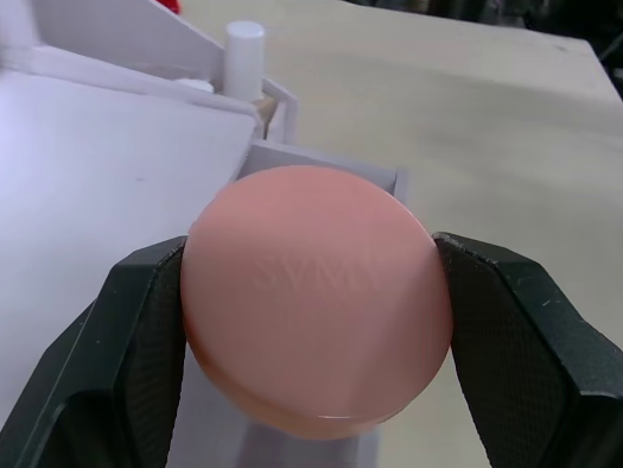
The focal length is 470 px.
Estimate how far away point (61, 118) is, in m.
0.195
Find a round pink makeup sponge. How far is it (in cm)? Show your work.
Pixel: (319, 321)
Edges: (214, 200), (412, 398)
Size in the image = sqrt((412 - 214)^2 + (398 - 200)^2) = 280 px
Real size ≈ 5.0 cm
Distance = focal length * real size / size in the image = 470 * 5.0 / 280 = 8.4 cm
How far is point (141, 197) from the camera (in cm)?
15.9
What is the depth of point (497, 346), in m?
0.071
